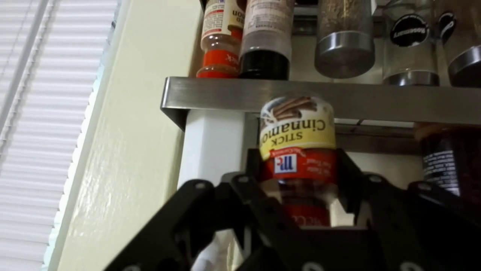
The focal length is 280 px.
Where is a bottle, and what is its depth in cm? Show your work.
Position in the image: (266, 48)
Edge pixels: (242, 37), (290, 40)
Size in pixels = sqrt((290 - 242)^2 + (40 - 37)^2) = 48 px
Physical size ≈ 4.0 cm
Depth = focal length * physical size / size in pixels = 280 * 4.0 / 48 = 23.3 cm
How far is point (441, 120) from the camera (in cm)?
17.4
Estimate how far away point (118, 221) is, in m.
0.235
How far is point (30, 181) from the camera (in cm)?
36.5
